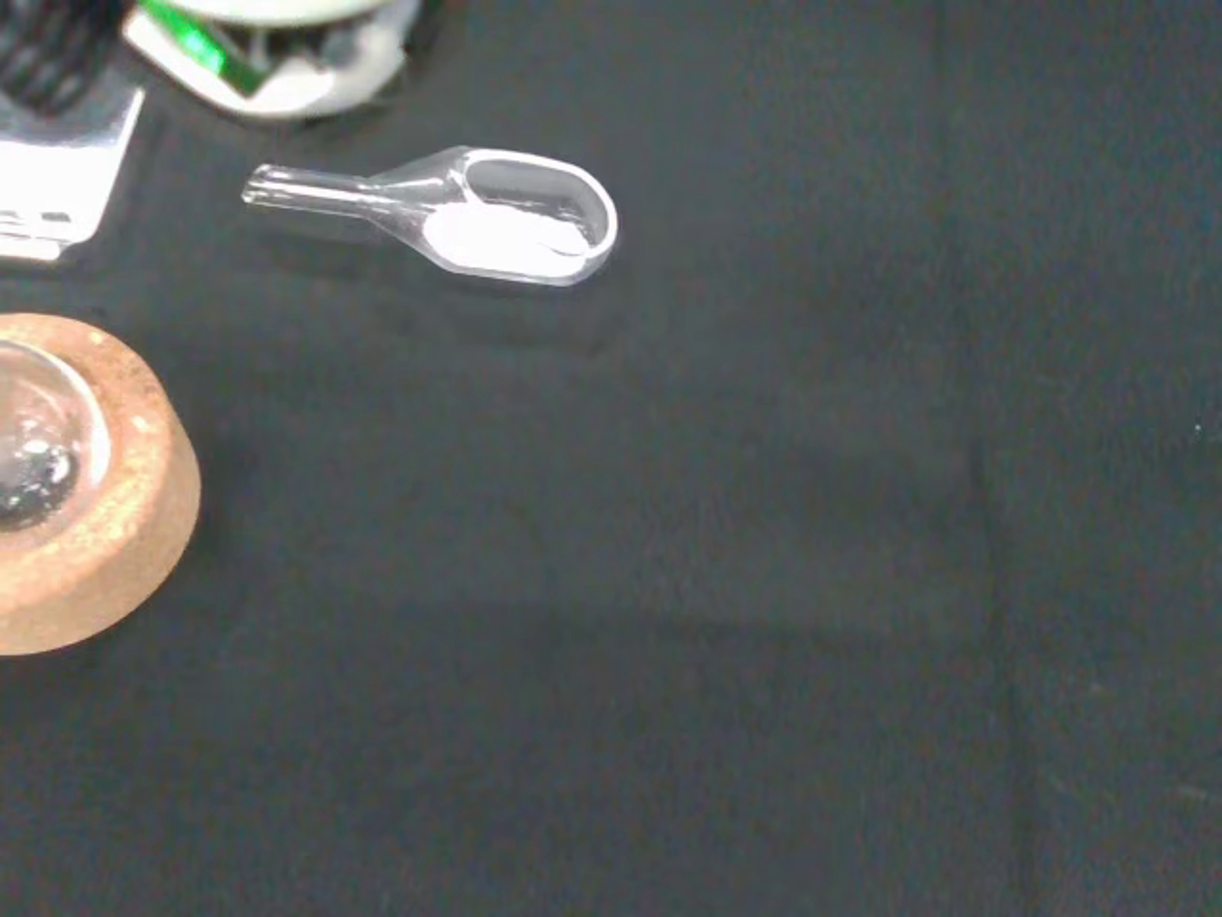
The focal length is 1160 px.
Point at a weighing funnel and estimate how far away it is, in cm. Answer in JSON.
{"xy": [489, 211], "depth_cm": 34.1}
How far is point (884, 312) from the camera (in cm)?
34.6
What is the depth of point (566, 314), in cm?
33.9
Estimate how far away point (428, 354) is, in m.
0.330
